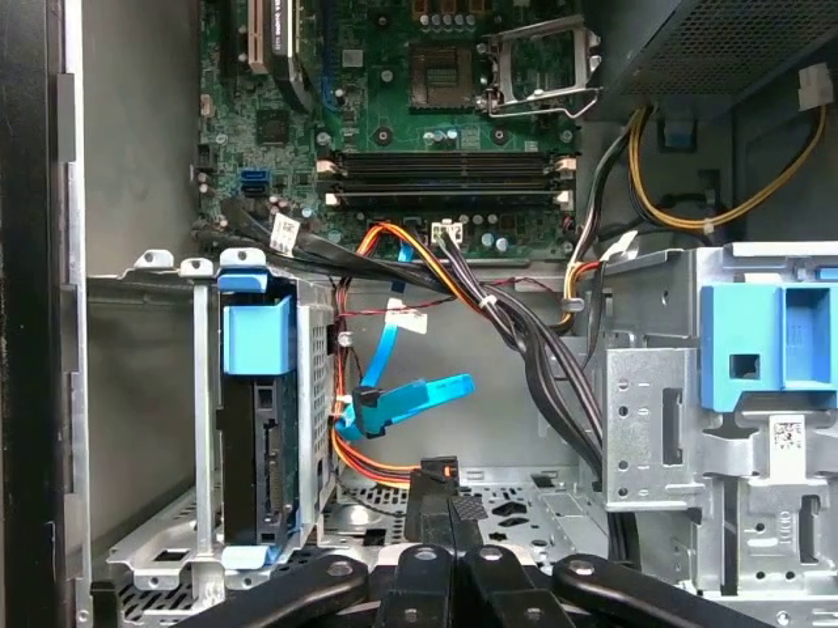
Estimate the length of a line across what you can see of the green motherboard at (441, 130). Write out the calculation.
Actual size ~ 24.4 cm
Edges: (200, 130), (578, 130)
Apparent size = 578 - 200 = 378 px
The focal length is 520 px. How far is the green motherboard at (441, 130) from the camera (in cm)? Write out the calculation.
Depth = focal length * actual size / apparent size = 520 * 24.4 / 378 = 33.6 cm
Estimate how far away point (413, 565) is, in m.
0.11
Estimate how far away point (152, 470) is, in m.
0.27
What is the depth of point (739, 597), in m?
0.19
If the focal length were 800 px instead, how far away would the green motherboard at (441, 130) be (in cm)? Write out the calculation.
Depth = focal length * actual size / apparent size = 800 * 24.4 / 378 = 51.6 cm
